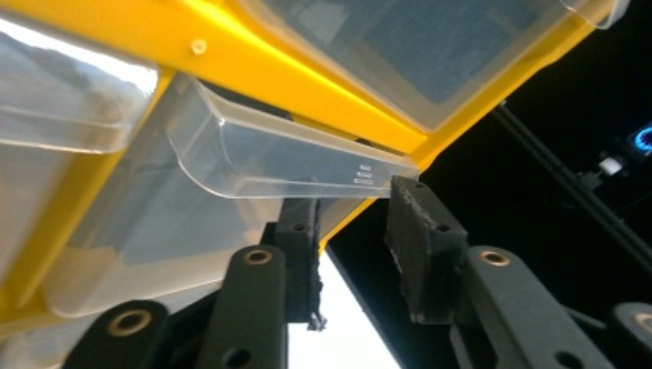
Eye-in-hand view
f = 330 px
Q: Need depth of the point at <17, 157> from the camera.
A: 6.0 cm
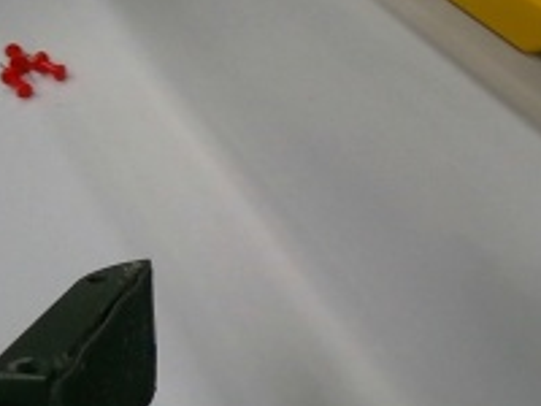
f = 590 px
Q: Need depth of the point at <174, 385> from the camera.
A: 17.5 cm
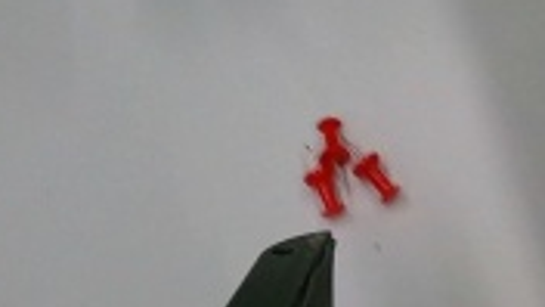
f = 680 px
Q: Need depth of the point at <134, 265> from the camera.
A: 19.4 cm
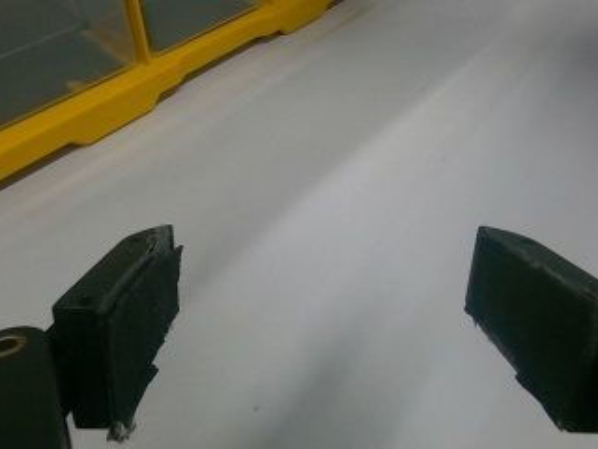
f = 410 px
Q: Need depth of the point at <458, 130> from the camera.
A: 28.1 cm
